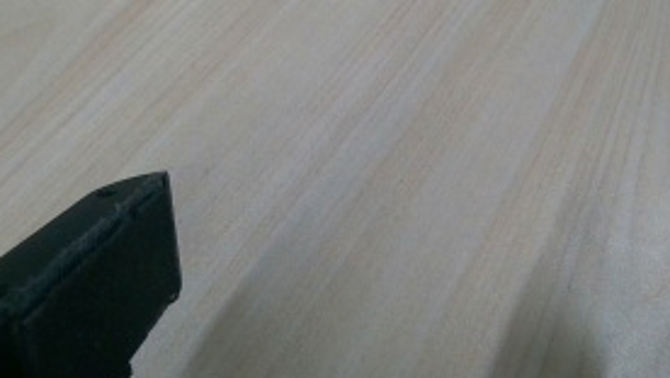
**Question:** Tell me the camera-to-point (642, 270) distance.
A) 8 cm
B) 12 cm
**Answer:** B)

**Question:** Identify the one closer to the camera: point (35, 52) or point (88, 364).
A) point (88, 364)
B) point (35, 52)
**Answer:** A)

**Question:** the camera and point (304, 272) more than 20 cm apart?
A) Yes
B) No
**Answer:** B)

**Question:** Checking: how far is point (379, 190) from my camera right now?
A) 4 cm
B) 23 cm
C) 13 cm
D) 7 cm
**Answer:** C)

